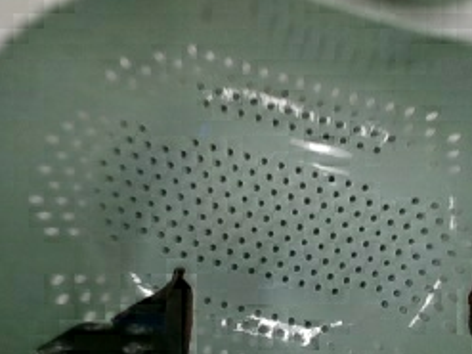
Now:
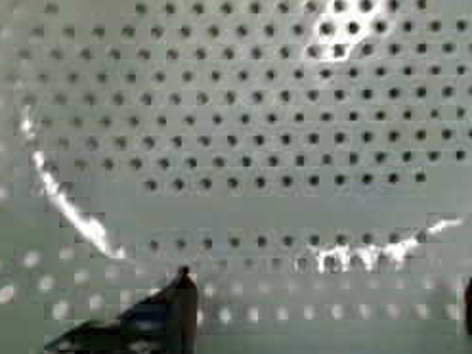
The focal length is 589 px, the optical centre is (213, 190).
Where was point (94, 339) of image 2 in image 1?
on the gripper
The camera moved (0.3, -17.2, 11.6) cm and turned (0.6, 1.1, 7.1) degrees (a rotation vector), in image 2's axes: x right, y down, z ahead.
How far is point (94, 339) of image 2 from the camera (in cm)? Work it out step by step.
Match in image 1: it moves with the camera, so can't triangulate
Depth by eye ≈ 11.9 cm
